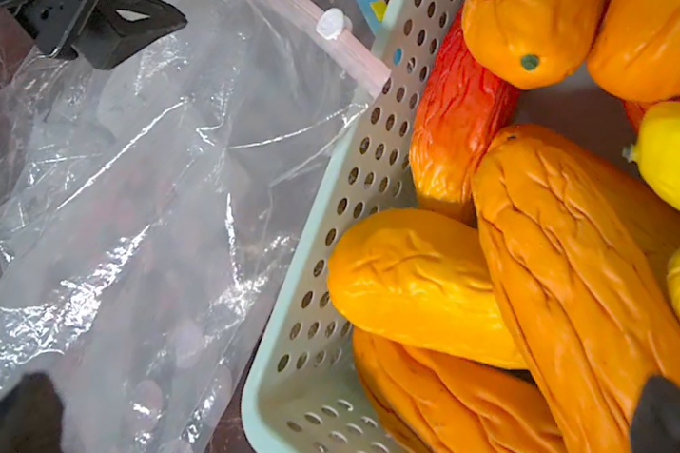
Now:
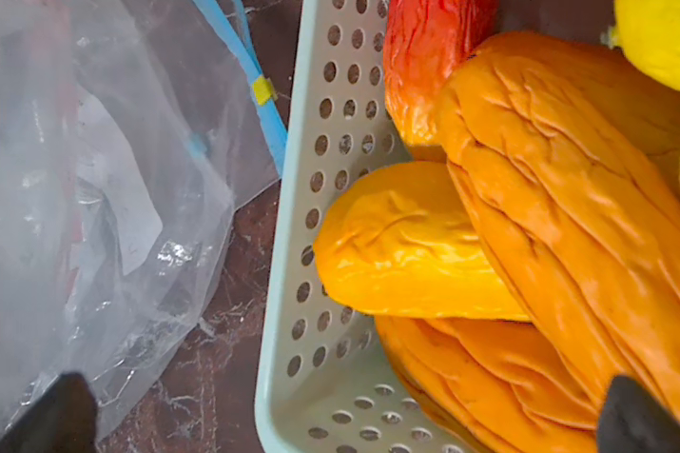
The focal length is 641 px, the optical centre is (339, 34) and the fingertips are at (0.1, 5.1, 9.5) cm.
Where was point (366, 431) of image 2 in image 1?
[334, 435]
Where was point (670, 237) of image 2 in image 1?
[657, 317]
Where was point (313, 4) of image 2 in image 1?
[379, 55]
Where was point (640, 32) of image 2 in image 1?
[660, 156]
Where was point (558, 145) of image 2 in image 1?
[583, 226]
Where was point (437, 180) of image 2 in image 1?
[453, 231]
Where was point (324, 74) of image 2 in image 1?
[371, 116]
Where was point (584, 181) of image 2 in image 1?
[600, 258]
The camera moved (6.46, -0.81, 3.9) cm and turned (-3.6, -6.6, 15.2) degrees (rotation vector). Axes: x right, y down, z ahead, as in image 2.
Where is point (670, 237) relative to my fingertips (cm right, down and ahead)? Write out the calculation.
In image 1: (657, 317)
Lens distortion: small
Corrected for the turn = (657, 317) rotated by (3.6, 6.6, -15.2) degrees = (809, 182)
Parallax in x = 809 - 670 = 139 px
Pixels from centre = 809 - 339 = 470 px
Depth = (focal length · move right - pixels from centre · move ahead) / parallax = (641 · 6.46 - 470 · 3.9) / 139 = (4140.86 - 1833) / 139 = 2307.86 / 139 = 16.6 cm
Right of the camera ≈ 8.6 cm
Down from the camera ≈ 4.9 cm
Offset = (right, down, depth) - fingertips = (8.6, 4.9, 16.6) - (0.1, 5.1, 9.5) = (8.5, -0.2, 7.1) cm
Would the fingertips close on that exact spot? no
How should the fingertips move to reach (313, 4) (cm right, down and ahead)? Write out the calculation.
In image 1: (379, 55)
Lens distortion: small
Corrected for the turn = (379, 55) rotated by (3.6, 6.6, -15.2) degrees = (452, -6)
Parallax in x = 452 - 313 = 139 px
Pixels from centre = 452 - 339 = 113 px
Depth = (focal length · move right - pixels from centre · move ahead) / parallax = (641 · 6.46 - 113 · 3.9) / 139 = (4140.86 - 440.7) / 139 = 3700.16 / 139 = 26.6 cm
Right of the camera = (x - centre x) · depth / focal length = (313 - 339) · 26.6 / 641 = -1.1 cm
Down from the camera = (y - centre y) · depth / focal length = (4 - 34) · 26.6 / 641 = -1.2 cm
Offset = (right, down, depth) - fingertips = (-1.1, -1.2, 26.6) - (0.1, 5.1, 9.5) = (-1.2, -6.3, 17.1) cm
Would the fingertips close on that exact spot? no
